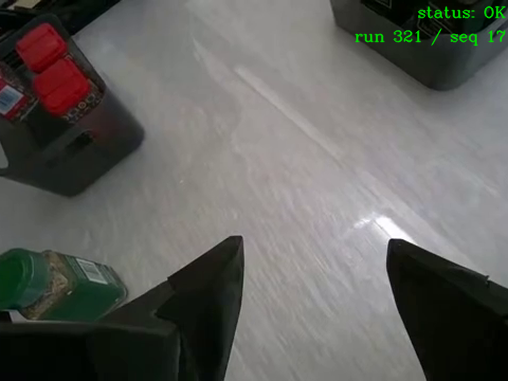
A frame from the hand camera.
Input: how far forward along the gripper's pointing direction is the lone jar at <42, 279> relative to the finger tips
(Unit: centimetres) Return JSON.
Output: {"estimate_cm": 12.7}
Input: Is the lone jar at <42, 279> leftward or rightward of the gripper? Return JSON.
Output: {"estimate": "left"}
